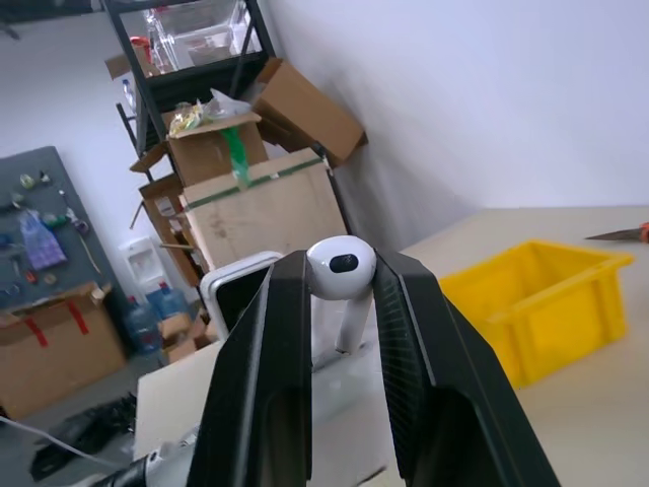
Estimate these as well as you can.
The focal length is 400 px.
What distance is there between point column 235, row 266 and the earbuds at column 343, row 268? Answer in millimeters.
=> 128 millimeters
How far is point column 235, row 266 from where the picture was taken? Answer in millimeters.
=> 213 millimeters
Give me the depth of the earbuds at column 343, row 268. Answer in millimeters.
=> 96 millimeters
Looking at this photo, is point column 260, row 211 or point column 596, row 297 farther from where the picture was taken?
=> point column 260, row 211
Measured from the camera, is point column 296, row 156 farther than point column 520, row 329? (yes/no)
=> yes
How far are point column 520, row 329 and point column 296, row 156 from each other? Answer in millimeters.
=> 791 millimeters
